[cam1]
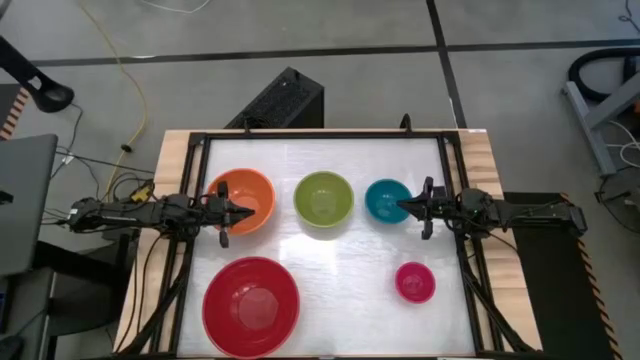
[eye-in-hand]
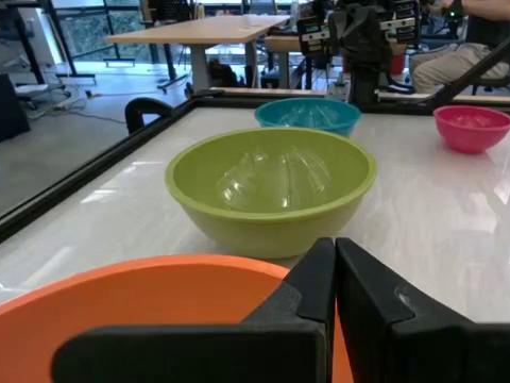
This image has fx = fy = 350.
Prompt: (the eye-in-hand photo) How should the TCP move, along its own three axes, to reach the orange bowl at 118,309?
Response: 119 millimeters left; 78 millimeters down; 71 millimeters forward.

